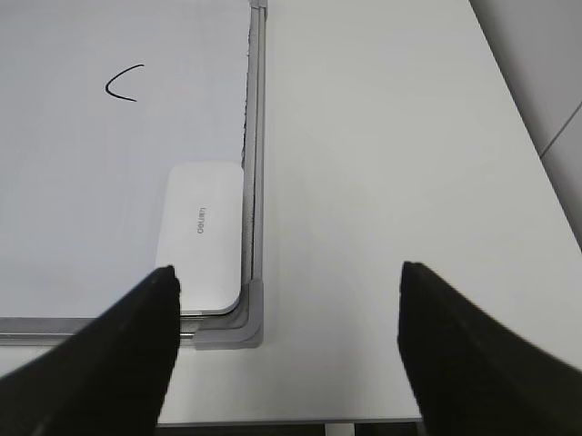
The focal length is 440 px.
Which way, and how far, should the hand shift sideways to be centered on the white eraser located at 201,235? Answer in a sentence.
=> To line the gripper up with the white eraser located at 201,235, it needs to move 64 millimeters to the left.
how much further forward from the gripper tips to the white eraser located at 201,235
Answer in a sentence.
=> Only counting the approach direction, the white eraser located at 201,235 is forward of the fingertip plane by 205 millimeters.
